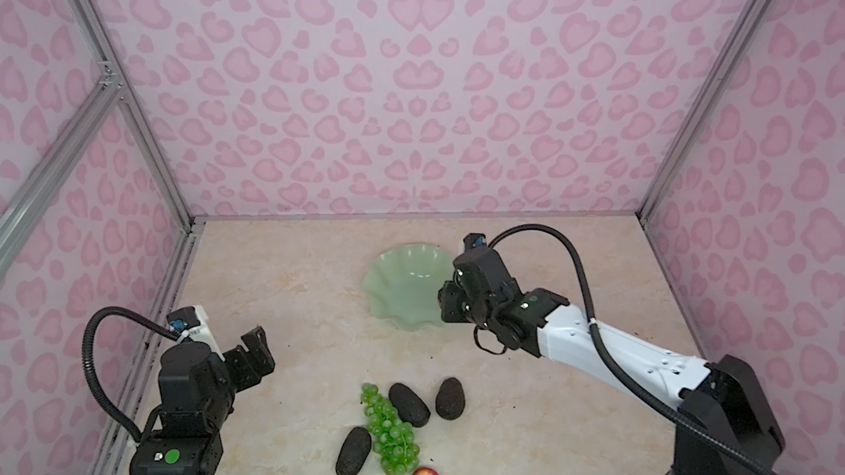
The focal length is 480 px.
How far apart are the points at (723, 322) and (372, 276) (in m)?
0.744
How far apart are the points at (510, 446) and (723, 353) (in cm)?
51.7
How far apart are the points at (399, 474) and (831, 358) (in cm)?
71.6
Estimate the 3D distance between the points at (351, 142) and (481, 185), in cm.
34.2
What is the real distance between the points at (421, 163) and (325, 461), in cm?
68.2
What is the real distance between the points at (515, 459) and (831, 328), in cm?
54.4
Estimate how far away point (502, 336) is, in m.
0.640
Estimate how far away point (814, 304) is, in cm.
79.7
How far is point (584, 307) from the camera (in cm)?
59.1
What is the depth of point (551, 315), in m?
0.603
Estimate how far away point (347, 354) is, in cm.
99.2
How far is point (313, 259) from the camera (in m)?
1.160
